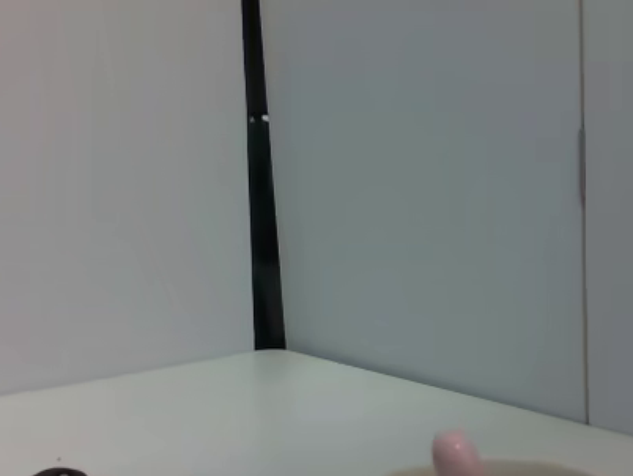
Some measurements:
* **farther target (pixel column 496, row 159, pixel column 33, row 232):** pixel column 33, row 232
* **spatial distance pixel column 298, row 213 to pixel column 396, row 84 (cm):** 18.7
* **estimated depth of pixel column 7, row 145 (cm):** 78.0
* **lens-to-pixel column 396, row 84 distance (cm):** 76.0
* **viewer distance to pixel column 101, row 46 (cm):** 82.1
* **farther object (pixel column 298, row 213 | pixel column 396, row 65):** pixel column 298, row 213
